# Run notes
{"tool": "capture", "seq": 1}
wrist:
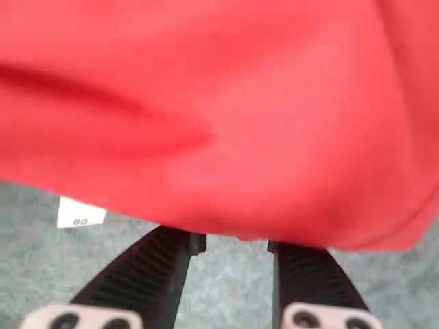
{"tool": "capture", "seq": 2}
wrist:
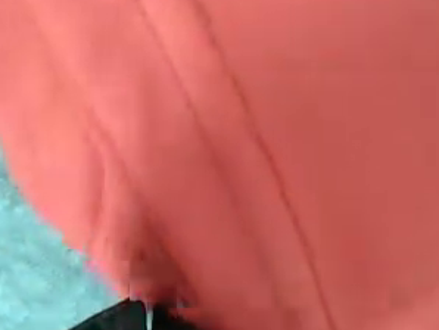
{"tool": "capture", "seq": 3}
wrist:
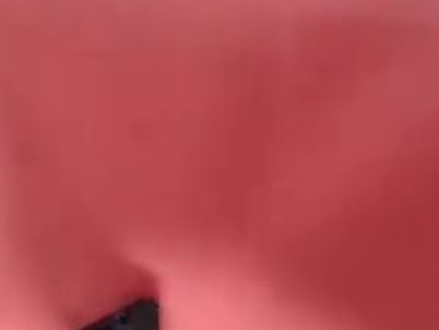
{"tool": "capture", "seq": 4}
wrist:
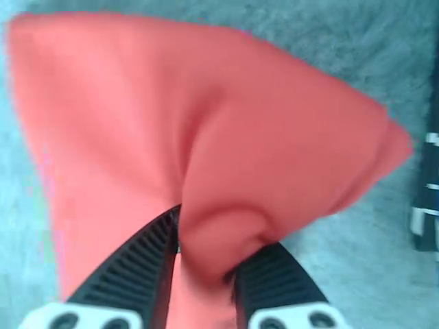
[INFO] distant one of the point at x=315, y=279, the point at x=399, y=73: the point at x=315, y=279
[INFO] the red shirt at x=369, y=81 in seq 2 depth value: 11.5 centimetres
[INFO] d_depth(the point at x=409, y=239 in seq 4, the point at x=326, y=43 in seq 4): 4.2 centimetres
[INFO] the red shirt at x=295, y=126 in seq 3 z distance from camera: 11.0 centimetres
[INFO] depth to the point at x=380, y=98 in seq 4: 13.8 centimetres
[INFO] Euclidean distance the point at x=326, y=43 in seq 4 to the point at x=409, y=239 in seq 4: 11.7 centimetres
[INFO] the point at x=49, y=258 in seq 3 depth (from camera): 12.3 centimetres
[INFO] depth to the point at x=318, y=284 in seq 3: 11.8 centimetres
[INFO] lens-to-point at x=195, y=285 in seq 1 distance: 17.1 centimetres
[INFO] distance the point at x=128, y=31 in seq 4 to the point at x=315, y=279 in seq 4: 16.7 centimetres
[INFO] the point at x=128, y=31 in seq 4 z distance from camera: 12.4 centimetres
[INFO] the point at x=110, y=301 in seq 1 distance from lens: 7.9 centimetres
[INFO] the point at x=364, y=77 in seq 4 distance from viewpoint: 13.6 centimetres
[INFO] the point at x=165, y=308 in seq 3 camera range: 12.4 centimetres
